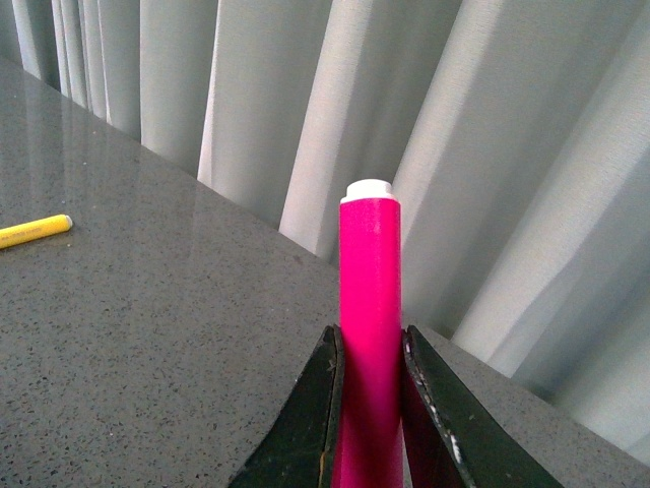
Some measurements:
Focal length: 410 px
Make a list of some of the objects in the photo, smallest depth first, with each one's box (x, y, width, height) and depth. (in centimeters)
white curtain: [0, 0, 650, 465], 35.1 cm
yellow crayon: [0, 215, 73, 34], 37.1 cm

